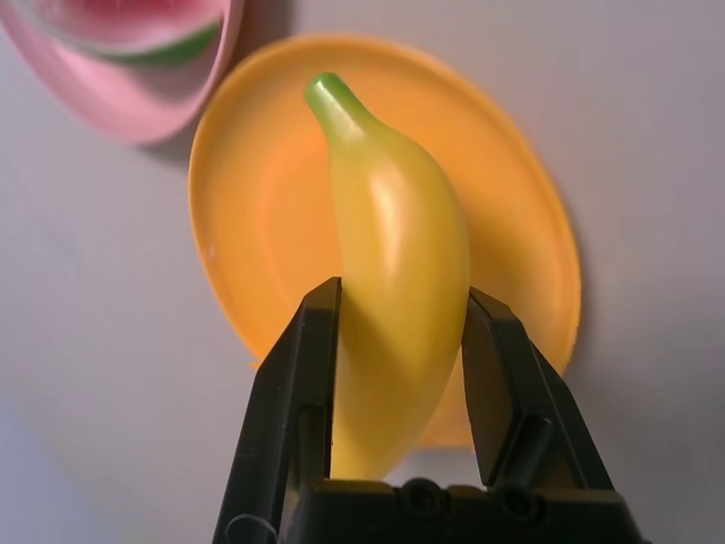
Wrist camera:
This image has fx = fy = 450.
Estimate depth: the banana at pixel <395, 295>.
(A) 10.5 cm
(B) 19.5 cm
A
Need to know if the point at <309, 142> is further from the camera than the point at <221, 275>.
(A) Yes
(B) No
B
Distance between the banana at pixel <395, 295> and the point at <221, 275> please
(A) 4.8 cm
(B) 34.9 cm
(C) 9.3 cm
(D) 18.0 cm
D
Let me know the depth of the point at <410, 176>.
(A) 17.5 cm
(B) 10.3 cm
B
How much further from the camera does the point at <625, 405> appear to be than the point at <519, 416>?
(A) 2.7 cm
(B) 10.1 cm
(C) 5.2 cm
B
